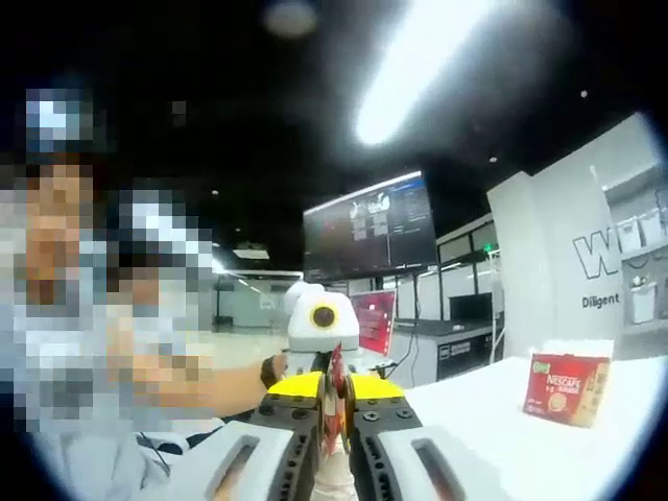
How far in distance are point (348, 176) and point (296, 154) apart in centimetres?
67.1

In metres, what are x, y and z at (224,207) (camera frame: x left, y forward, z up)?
(1.680, 2.984, 0.956)

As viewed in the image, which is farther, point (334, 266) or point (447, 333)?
point (447, 333)

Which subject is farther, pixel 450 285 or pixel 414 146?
pixel 450 285

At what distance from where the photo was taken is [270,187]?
263.9 cm

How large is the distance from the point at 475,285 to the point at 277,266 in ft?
13.161

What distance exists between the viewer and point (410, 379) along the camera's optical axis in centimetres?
225.1

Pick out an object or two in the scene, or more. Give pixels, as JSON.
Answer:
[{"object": "pouch", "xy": [334, 402]}]

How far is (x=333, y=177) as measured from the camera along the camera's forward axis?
8.156 feet

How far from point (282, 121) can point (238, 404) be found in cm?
207.9

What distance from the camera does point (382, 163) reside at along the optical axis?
7.139 feet

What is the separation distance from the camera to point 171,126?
1375mm

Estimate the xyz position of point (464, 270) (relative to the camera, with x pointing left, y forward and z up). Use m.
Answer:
(-2.381, 3.566, -0.020)

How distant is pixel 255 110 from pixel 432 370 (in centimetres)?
302.5

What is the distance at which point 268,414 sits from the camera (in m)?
0.065

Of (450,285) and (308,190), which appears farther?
(450,285)

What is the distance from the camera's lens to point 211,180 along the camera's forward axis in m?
2.335

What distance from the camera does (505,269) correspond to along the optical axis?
2093 millimetres
